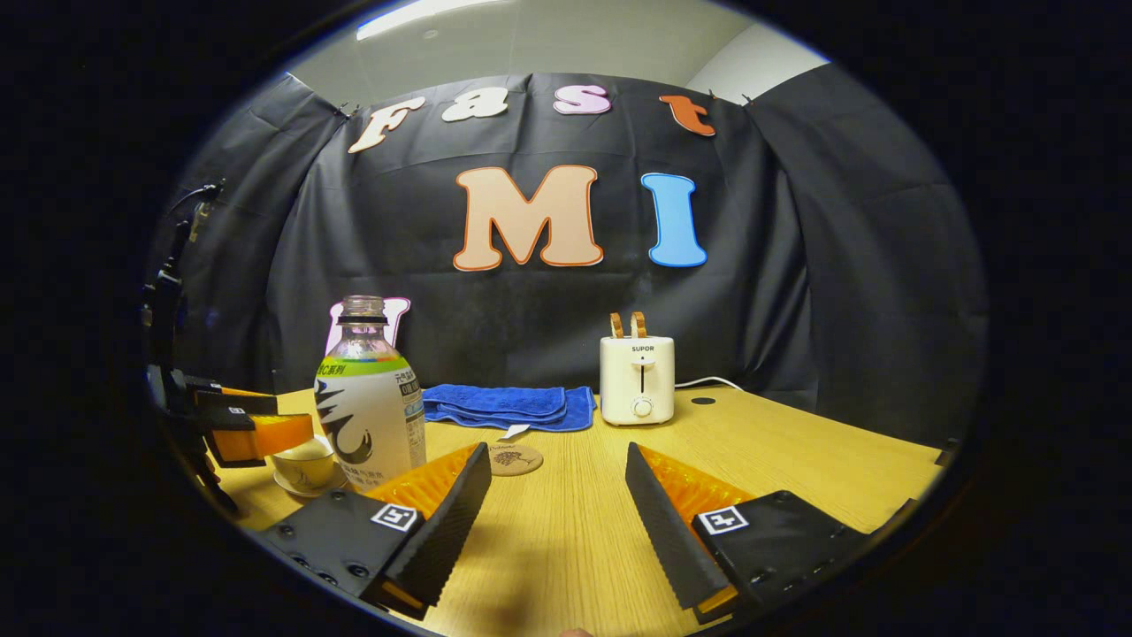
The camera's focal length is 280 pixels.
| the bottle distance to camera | 116 mm |
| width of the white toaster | 128 mm |
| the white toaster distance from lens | 447 mm |
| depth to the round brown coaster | 346 mm |
